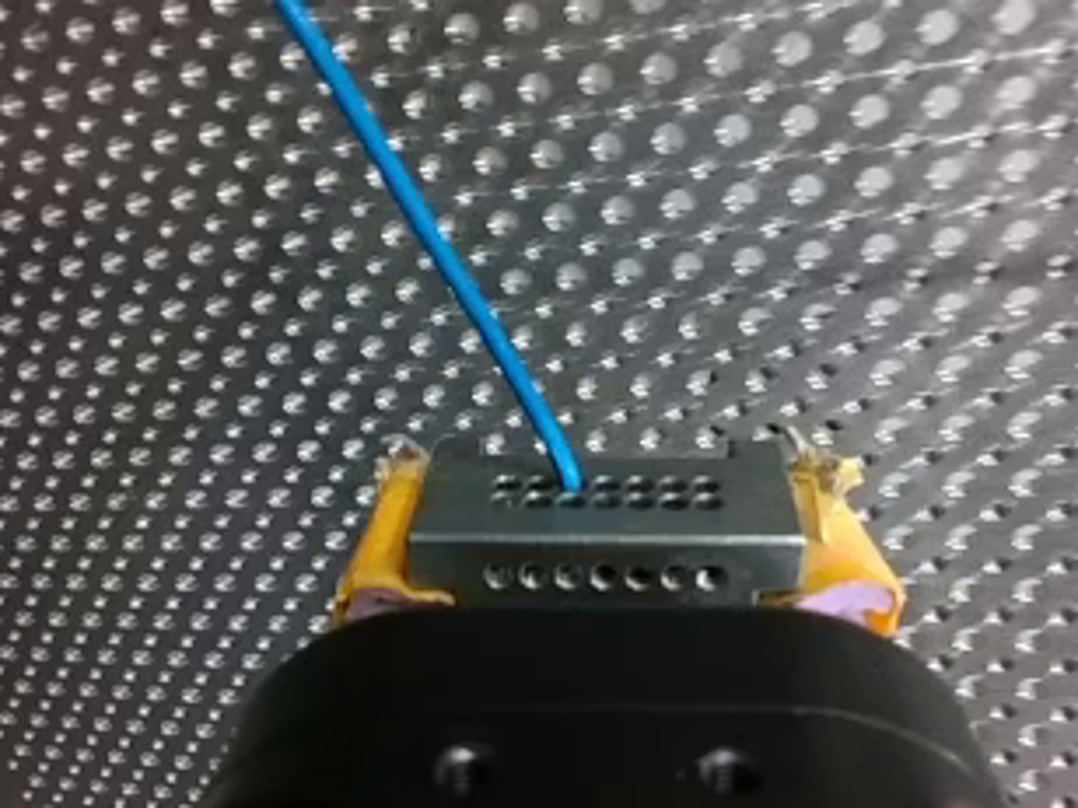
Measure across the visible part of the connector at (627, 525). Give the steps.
Real size ≈ 4.5 cm
Opposite edges: (410, 528), (799, 523)
Size in the image = √((799 - 410)² + (528 - 523)²) = 389 px
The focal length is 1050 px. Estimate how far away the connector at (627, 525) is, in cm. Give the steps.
Distance = focal length · real size / size in the image = 1050 · 4.5 / 389 = 12.1 cm
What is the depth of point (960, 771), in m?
0.08
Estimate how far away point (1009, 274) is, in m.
0.31
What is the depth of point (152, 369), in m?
0.41
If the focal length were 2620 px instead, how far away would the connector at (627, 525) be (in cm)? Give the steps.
Distance = focal length · real size / size in the image = 2620 · 4.5 / 389 = 30.3 cm
